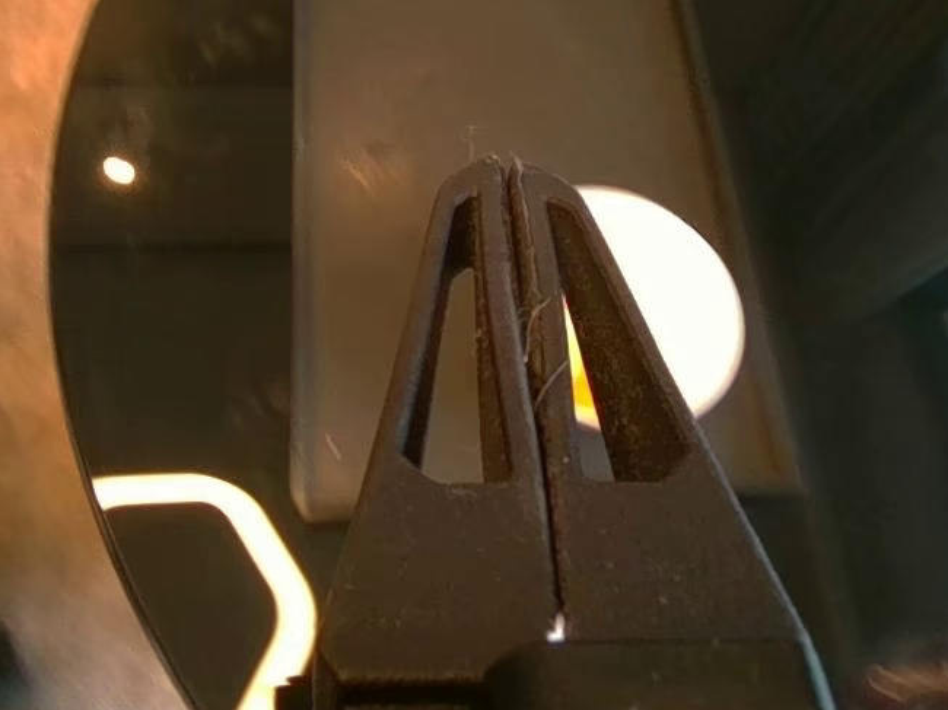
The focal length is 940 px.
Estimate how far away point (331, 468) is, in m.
0.44
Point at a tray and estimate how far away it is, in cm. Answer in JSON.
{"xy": [430, 73], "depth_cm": 55.4}
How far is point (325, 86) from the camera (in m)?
0.54
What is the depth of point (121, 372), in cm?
45.9
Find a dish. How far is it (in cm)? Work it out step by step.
Pixel: (680, 306)
Edge pixels: (635, 194), (730, 385)
Size in the image = √((730 - 635)² + (385 - 194)²) = 213 px
True size ≈ 10.3 cm
Depth = focal length × true size / size in the image = 940 × 10.3 / 213 = 45.5 cm
